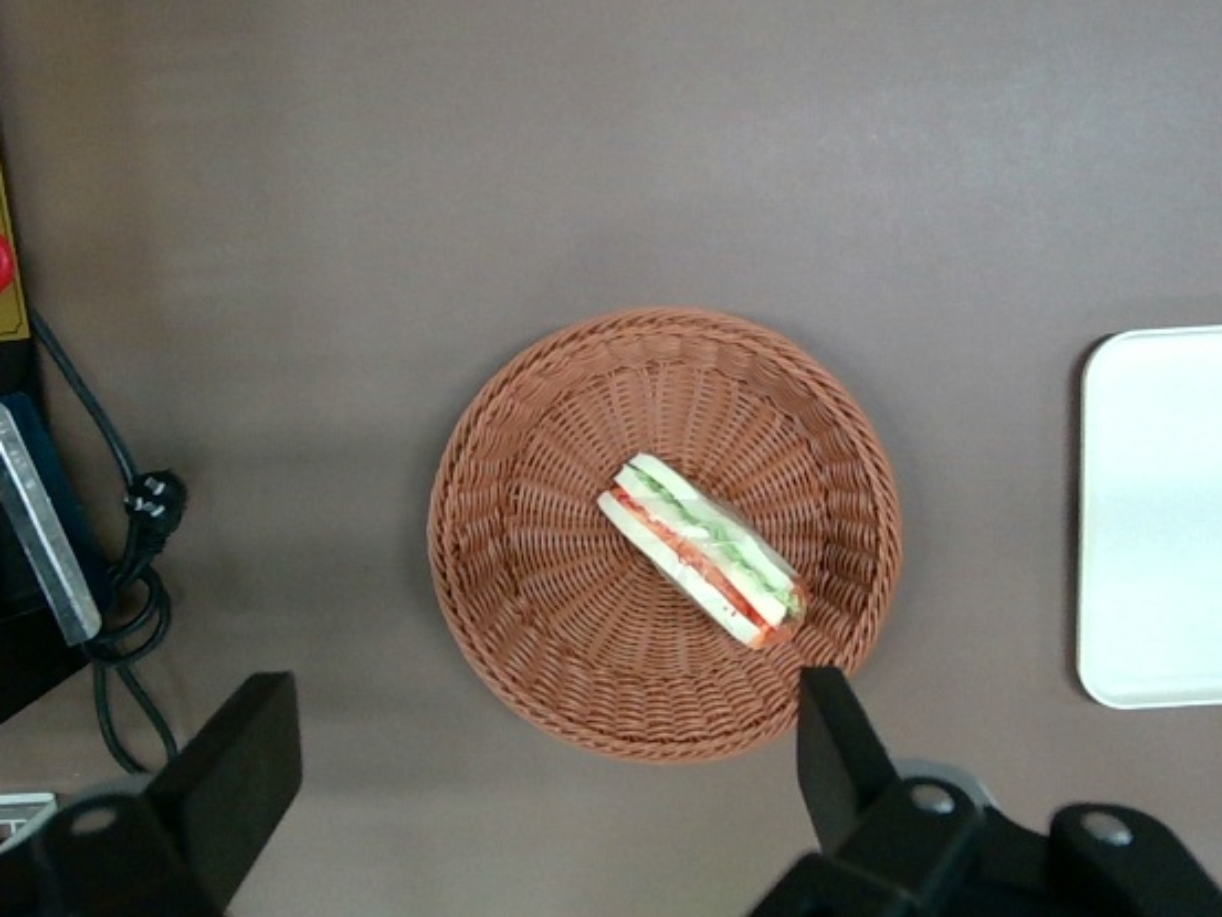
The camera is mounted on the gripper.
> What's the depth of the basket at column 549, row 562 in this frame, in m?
0.578 meters
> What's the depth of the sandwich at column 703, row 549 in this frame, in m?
0.495 meters
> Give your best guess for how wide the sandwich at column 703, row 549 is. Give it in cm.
5.3 centimeters
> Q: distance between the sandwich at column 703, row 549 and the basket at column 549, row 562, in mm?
132 millimeters
